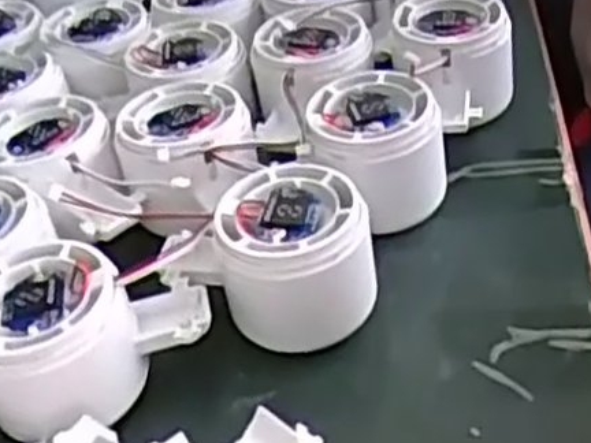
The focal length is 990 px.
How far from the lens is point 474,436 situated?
0.344 m

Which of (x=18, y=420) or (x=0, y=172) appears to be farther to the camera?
(x=0, y=172)

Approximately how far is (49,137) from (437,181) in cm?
16.9

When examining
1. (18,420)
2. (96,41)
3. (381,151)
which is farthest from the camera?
(96,41)

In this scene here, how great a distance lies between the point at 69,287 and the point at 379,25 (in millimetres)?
245

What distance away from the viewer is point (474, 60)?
45.9cm

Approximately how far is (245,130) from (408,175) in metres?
0.076

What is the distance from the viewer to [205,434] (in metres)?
0.368

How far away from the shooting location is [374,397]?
0.364m

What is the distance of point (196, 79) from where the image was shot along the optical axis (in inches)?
17.95

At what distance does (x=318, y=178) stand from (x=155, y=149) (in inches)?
2.86

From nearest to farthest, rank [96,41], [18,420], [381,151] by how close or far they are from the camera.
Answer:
[18,420], [381,151], [96,41]

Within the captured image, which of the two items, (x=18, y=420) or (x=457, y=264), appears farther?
(x=457, y=264)

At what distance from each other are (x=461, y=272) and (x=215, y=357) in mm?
106

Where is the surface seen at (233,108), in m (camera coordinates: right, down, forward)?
(-0.027, -0.050, 0.432)

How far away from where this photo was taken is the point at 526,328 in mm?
375

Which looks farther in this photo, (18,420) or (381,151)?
(381,151)

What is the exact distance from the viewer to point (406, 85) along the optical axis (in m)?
0.426

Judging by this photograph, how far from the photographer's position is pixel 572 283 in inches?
15.31

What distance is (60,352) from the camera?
1.111ft

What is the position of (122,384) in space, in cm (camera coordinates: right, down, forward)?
(-6.1, 5.8, 36.6)

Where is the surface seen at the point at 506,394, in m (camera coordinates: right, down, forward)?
(0.076, 0.062, 0.355)

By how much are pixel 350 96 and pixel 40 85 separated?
0.146m
